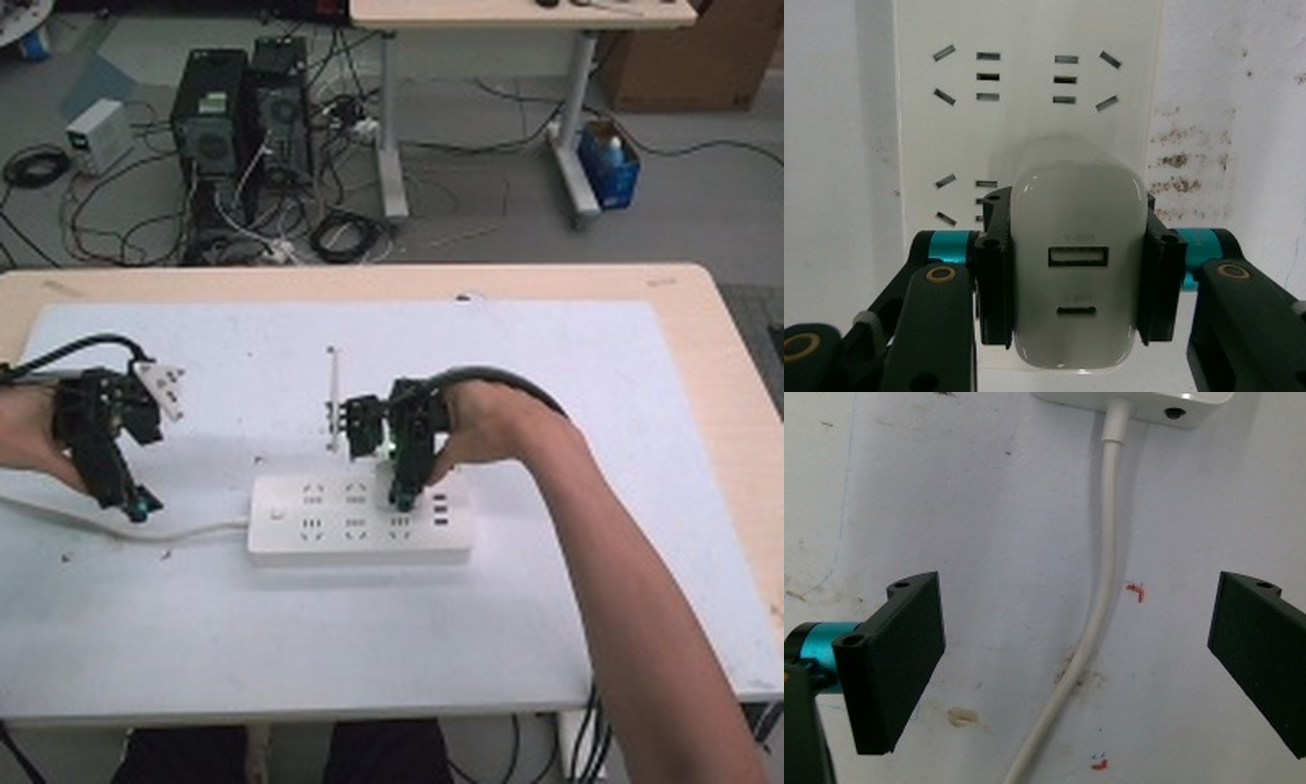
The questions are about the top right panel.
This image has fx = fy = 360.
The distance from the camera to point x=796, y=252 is 15 cm.
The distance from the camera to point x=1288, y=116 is 15 cm.
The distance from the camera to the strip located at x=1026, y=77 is 12 cm.
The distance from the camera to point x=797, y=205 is 15 cm.
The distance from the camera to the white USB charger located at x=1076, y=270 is 8 cm.
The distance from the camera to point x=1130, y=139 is 12 cm.
